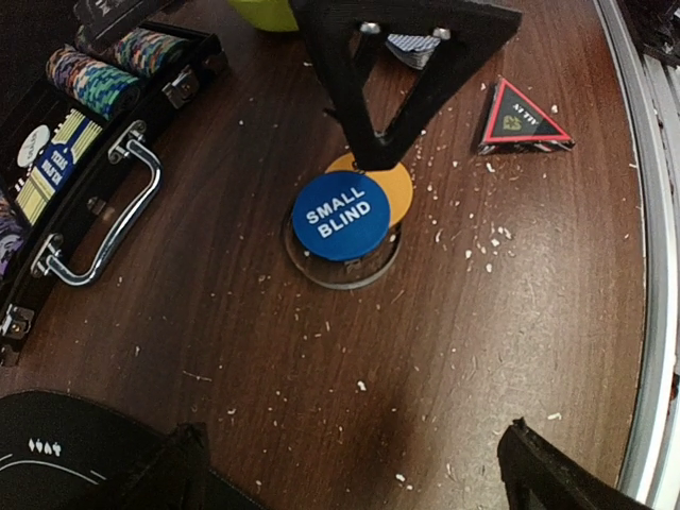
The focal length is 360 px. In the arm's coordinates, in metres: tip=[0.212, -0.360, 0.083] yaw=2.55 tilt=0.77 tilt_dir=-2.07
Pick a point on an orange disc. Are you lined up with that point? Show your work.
Orange disc: at (395, 183)
Spot straight below the gripper: (368, 422)
Offset right in the picture ≈ 0.017 m
Offset up in the picture ≈ 0.118 m
Picture right, in the arm's axes = (cos(yaw), sin(yaw)) = (cos(2.55), sin(2.55)) = (-0.830, 0.558)
Picture up, in the arm's axes = (-sin(yaw), cos(yaw)) = (-0.558, -0.830)
Move = offset right × picture right + offset up × picture up = 0.017 × (-0.830, 0.558) + 0.118 × (-0.558, -0.830) = (-0.080, -0.088) m
Goal = tip + move = (0.212, -0.360) + (-0.080, -0.088) = (0.132, -0.448) m
Length of the move = √((-0.080)² + (-0.088)²) = 0.119 m
Lined up (within 0.02 m)? 0.119 ≥ 0.02, so no
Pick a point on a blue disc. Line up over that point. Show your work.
Blue disc: at (341, 209)
Spot straight below the gripper: (368, 422)
Offset right in the picture ≈ -0.010 m
Offset up in the picture ≈ 0.101 m
Picture right, in the arm's axes = (cos(yaw), sin(yaw)) = (cos(2.55), sin(2.55)) = (-0.830, 0.558)
Picture up, in the arm's axes = (-sin(yaw), cos(yaw)) = (-0.558, -0.830)
Move = offset right × picture right + offset up × picture up = -0.010 × (-0.830, 0.558) + 0.101 × (-0.558, -0.830) = (-0.048, -0.089) m
Goal = tip + move = (0.212, -0.360) + (-0.048, -0.089) = (0.164, -0.449) m
Length of the move = √((-0.048)² + (-0.089)²) = 0.101 m
Already lined up (within 0.02 m)? 0.101 ≥ 0.02, so no
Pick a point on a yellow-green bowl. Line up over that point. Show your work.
Yellow-green bowl: at (268, 15)
Spot straight below the gripper: (368, 422)
Offset right in the picture ≈ -0.063 m
Offset up in the picture ≈ 0.257 m
Picture right, in the arm's axes = (cos(yaw), sin(yaw)) = (cos(2.55), sin(2.55)) = (-0.830, 0.558)
Picture up, in the arm's axes = (-sin(yaw), cos(yaw)) = (-0.558, -0.830)
Move = offset right × picture right + offset up × picture up = -0.063 × (-0.830, 0.558) + 0.257 × (-0.558, -0.830) = (-0.091, -0.248) m
Goal = tip + move = (0.212, -0.360) + (-0.091, -0.248) = (0.121, -0.608) m
Length of the move = √((-0.091)² + (-0.248)²) = 0.264 m
Already lined up (within 0.02 m)? 0.264 ≥ 0.02, so no
